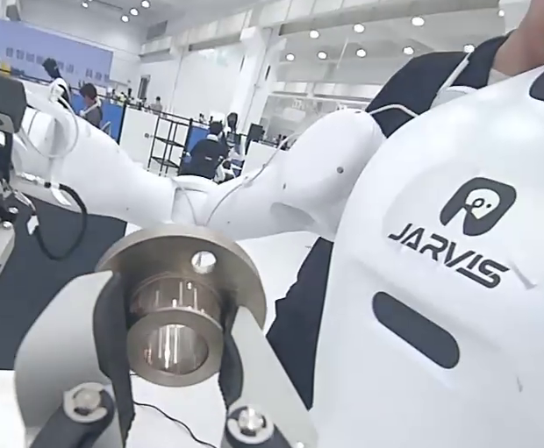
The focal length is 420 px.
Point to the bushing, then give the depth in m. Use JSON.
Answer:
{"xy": [184, 271], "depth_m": 0.124}

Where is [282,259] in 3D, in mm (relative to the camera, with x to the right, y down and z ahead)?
(105, 360, 4385)

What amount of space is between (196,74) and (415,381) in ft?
23.58

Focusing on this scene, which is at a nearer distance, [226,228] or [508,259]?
[508,259]

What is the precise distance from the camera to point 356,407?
0.31 metres

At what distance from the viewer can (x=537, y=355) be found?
0.707ft

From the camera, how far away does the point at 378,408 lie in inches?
11.53

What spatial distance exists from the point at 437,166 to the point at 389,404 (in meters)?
0.15

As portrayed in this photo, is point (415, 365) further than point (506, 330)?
Yes

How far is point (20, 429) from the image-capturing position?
1.628ft

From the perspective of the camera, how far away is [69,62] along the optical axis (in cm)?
636.8

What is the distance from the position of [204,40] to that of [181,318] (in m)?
7.91

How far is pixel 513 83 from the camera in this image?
314 millimetres

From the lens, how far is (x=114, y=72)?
688.4 centimetres

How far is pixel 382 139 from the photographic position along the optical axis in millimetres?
468

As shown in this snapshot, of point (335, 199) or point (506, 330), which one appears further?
point (335, 199)

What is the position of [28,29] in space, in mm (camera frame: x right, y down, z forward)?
(-3526, -2921, 6127)
